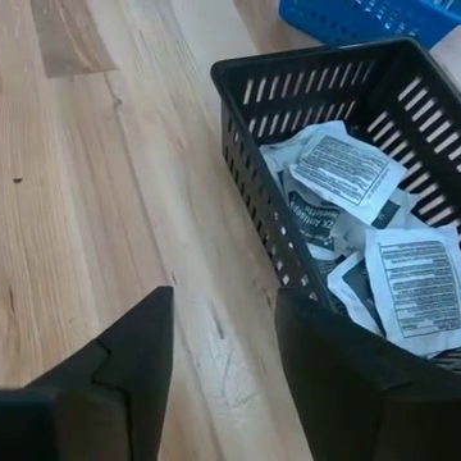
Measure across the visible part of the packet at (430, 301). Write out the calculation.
Physical size ≈ 5.3 cm
Opposite edges: (411, 230), (444, 349)
Apparent size = √((444 - 411)² + (349 - 230)²) = 123 px
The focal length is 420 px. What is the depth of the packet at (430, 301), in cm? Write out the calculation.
Depth = focal length × physical size / apparent size = 420 × 5.3 / 123 = 18.1 cm
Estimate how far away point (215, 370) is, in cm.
17.2
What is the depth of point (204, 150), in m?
0.222
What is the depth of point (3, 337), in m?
0.166
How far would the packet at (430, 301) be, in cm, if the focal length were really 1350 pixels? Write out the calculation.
Depth = focal length × physical size / apparent size = 1350 × 5.3 / 123 = 58.2 cm
